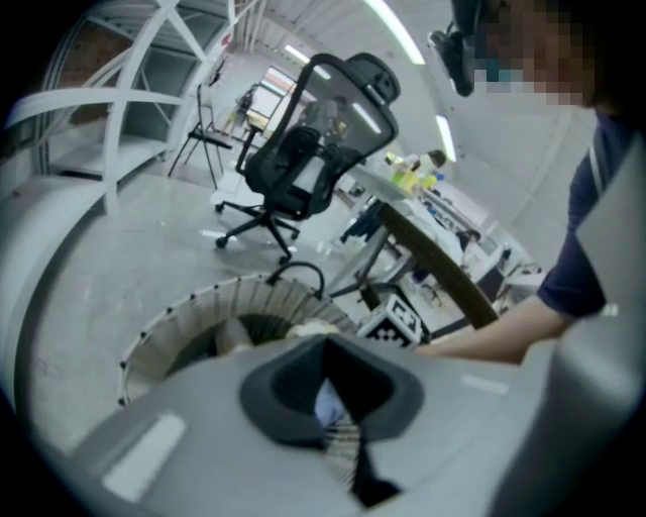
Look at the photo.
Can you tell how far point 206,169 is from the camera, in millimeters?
1243 mm
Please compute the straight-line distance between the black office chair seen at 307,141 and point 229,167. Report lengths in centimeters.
169.7 cm
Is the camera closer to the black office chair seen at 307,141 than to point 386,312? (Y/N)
N
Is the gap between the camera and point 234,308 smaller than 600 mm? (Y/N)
Y
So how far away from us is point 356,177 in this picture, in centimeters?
87.8 cm
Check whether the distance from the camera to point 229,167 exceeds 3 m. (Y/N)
N
